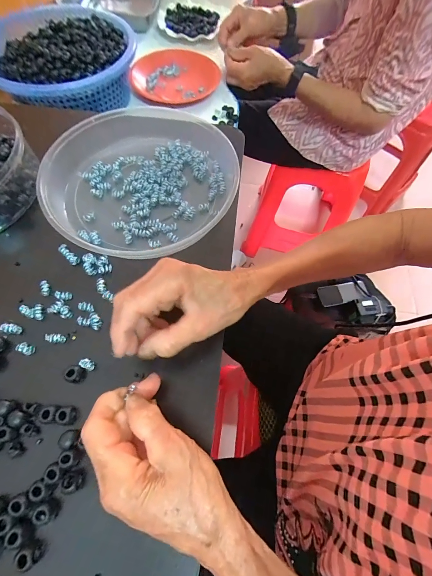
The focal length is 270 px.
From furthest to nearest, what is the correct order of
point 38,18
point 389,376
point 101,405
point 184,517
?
point 38,18 → point 389,376 → point 101,405 → point 184,517

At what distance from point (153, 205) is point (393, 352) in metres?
0.301

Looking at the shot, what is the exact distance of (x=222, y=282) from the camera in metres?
0.239

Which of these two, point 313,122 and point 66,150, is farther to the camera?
point 313,122

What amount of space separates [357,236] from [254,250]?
2.901ft

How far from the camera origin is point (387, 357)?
24.1 centimetres

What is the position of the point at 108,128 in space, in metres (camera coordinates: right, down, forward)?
(-0.149, -0.221, 0.381)

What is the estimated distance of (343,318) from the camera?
2.369ft

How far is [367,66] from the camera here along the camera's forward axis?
55.5 cm

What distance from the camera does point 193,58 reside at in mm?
643

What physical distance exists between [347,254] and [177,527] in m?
0.279

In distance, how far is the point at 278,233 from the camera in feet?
3.432

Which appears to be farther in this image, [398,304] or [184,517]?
[398,304]

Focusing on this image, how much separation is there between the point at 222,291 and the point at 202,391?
0.121 m

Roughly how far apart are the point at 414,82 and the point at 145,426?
685 millimetres

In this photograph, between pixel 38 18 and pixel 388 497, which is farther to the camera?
pixel 38 18

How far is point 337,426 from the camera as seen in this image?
0.287 metres

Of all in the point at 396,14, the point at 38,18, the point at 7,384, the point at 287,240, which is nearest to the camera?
the point at 7,384

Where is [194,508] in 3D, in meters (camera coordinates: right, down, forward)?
(-0.013, 0.135, 0.169)

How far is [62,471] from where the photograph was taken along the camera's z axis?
8.74 inches

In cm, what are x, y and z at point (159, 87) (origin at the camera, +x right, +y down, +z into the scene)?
(-12.7, -45.2, 61.7)

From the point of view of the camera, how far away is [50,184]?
32.7cm

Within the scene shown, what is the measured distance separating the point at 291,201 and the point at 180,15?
2.537 ft
